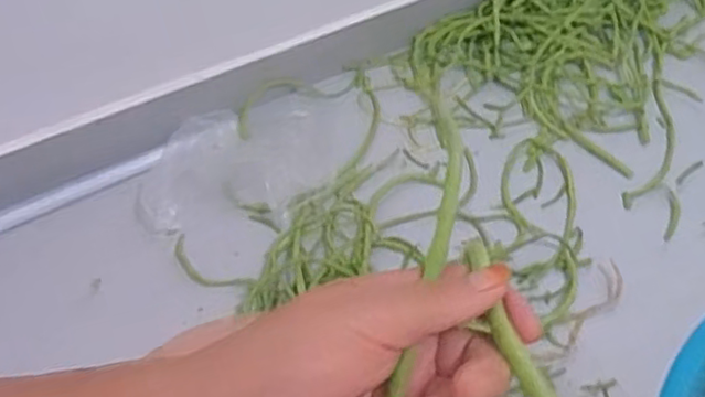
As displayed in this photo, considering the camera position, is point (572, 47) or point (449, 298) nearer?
point (449, 298)

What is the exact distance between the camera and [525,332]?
0.273m

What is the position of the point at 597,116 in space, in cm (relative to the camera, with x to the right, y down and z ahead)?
(37.9, -12.7, 111.3)

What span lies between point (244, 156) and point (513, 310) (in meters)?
0.801

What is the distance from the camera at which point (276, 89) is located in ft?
3.631

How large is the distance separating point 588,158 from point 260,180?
47.7 centimetres

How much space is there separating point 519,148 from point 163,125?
512mm

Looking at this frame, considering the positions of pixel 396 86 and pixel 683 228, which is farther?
pixel 396 86

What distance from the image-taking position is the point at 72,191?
3.348ft

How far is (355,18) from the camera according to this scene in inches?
43.78

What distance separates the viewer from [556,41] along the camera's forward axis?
116.9cm

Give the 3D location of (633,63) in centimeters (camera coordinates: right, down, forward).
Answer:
(46.2, -22.2, 117.3)

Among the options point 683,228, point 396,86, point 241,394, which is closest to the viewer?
point 241,394

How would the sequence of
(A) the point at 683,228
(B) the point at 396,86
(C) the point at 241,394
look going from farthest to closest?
1. (B) the point at 396,86
2. (A) the point at 683,228
3. (C) the point at 241,394

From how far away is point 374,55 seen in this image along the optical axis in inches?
45.89

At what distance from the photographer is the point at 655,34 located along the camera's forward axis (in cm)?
120.2

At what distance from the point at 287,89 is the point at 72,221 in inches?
13.64

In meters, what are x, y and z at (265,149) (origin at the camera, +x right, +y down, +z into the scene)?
(-0.121, -0.070, 1.047)

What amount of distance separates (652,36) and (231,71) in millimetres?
699

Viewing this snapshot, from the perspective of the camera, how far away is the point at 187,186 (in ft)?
3.346

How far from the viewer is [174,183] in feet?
3.369

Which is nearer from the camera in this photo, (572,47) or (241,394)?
(241,394)

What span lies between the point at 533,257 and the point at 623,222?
16.3cm
